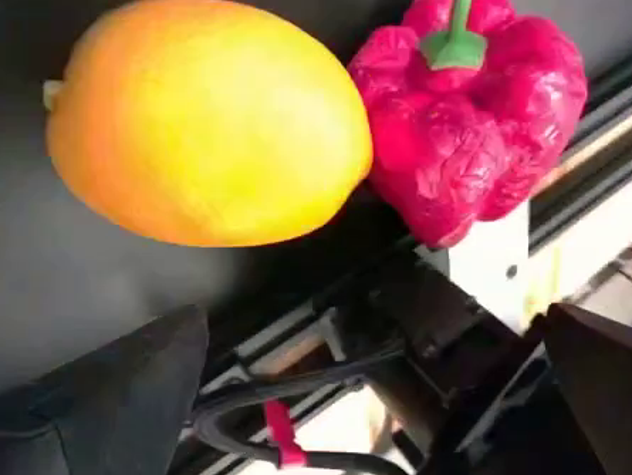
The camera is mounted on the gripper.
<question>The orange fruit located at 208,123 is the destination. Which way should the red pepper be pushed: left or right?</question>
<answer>left</answer>
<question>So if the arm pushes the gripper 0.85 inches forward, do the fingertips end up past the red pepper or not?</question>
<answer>no</answer>
